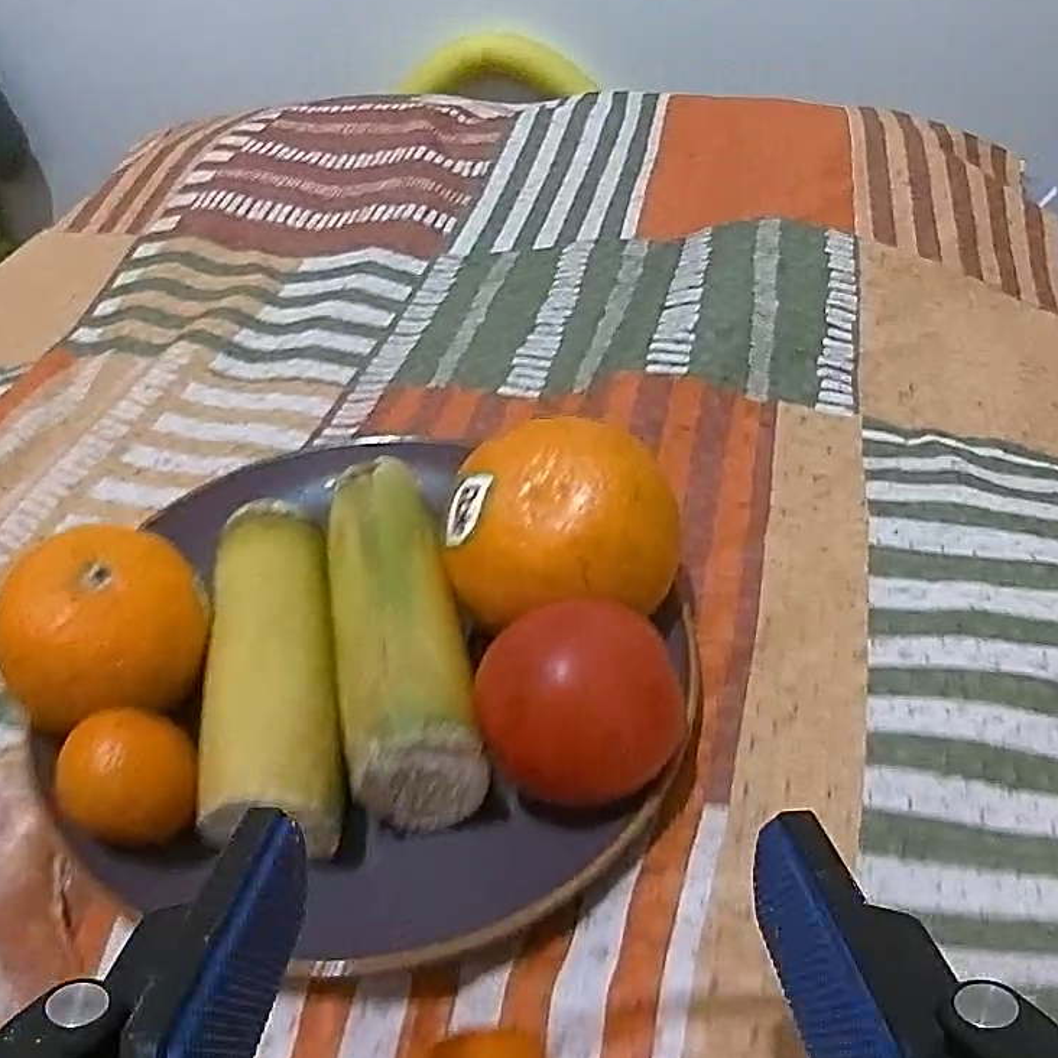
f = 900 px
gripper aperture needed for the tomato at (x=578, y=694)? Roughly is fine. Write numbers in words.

four centimetres

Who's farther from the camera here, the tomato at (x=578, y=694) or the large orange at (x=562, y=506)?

the large orange

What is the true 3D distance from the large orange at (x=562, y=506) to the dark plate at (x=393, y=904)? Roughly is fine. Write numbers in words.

eleven centimetres

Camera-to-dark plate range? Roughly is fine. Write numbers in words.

twenty centimetres

